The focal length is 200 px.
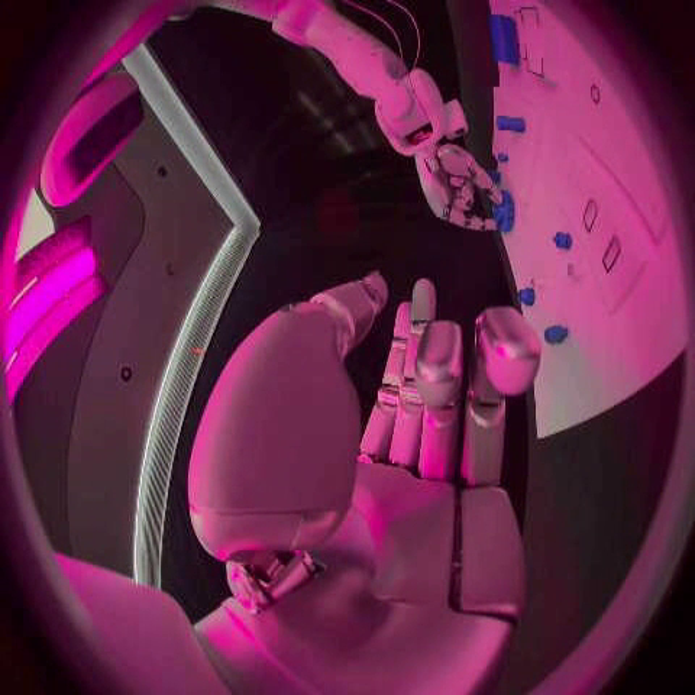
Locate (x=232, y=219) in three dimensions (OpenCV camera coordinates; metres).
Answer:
(-0.909, -0.790, 1.225)

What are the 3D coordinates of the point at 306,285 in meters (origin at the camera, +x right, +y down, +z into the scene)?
(-0.225, -0.249, 0.948)

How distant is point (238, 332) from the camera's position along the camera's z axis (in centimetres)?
106.8

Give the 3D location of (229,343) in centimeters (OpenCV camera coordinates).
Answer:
(-74.4, -2.4, 107.2)

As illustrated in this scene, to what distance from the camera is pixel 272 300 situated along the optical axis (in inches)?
40.04

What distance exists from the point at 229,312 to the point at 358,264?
92.4 cm

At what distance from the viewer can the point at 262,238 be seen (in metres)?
1.32

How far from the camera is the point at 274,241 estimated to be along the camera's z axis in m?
1.23

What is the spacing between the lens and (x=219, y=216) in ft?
3.79

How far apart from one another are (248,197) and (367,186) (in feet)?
3.11

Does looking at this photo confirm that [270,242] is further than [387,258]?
Yes

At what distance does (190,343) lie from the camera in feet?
3.49

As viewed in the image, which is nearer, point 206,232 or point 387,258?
point 387,258

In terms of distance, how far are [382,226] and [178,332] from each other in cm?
135.0

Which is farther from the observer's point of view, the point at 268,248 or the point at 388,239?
the point at 268,248

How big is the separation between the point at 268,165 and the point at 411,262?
1161 mm

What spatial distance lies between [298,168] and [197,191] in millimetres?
757

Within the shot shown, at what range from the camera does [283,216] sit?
1.31 meters

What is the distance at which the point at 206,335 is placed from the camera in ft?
3.79

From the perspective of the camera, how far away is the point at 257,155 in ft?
3.39

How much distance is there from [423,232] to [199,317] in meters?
1.42
